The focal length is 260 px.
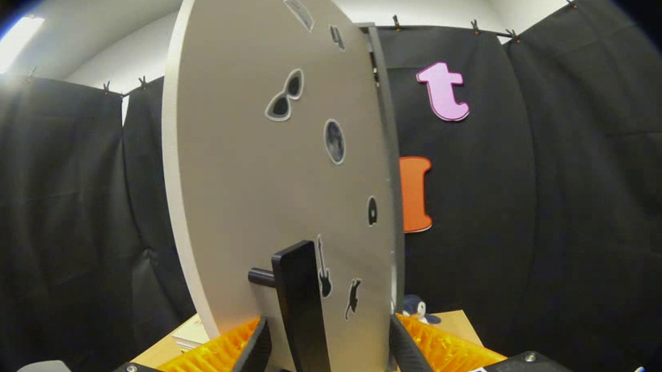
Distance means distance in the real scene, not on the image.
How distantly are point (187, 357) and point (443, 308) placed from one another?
0.988 metres

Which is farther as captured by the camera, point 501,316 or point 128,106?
point 128,106

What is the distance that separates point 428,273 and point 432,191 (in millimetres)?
331

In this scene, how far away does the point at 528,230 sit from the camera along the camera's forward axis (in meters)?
0.746

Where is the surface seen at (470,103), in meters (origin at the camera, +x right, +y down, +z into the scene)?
(0.483, -0.342, 0.794)

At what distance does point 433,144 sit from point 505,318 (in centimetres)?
83.1

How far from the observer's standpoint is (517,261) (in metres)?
0.754

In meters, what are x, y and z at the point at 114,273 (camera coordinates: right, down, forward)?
(-0.954, 0.405, 0.807)

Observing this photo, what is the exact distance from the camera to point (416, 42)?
82.4cm

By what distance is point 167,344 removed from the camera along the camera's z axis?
24.76 inches

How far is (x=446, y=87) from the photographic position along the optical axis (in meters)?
0.809

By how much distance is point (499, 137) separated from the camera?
2.538 feet

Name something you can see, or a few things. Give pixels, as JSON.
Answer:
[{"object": "black bar handle", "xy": [302, 322]}, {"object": "pale grey flat-panel cabinet door", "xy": [255, 177]}]

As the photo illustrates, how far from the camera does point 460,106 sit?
0.802 meters

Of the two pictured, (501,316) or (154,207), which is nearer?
(501,316)

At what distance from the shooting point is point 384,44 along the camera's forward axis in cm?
84.7

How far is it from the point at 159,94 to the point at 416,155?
1124 mm
